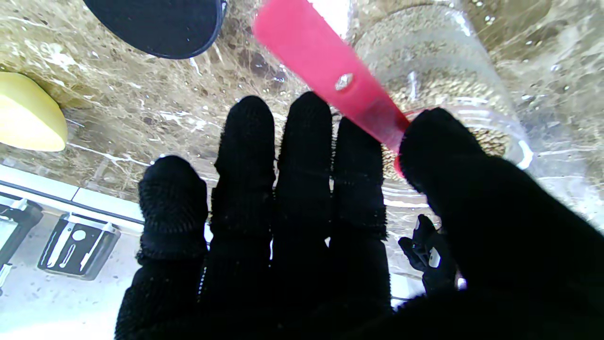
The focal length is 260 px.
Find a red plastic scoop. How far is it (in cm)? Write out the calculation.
Position in the image: (330, 75)
Endpoints: (316, 93), (354, 51)
Size in the image = sqrt((354 - 316)**2 + (93 - 51)**2) = 57 px
Real size ~ 1.6 cm
Distance from the camera = focal length * real size / size in the image = 260 * 1.6 / 57 = 7.3 cm
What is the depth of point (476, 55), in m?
0.123
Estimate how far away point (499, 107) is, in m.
0.108
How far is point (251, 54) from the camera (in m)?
0.185
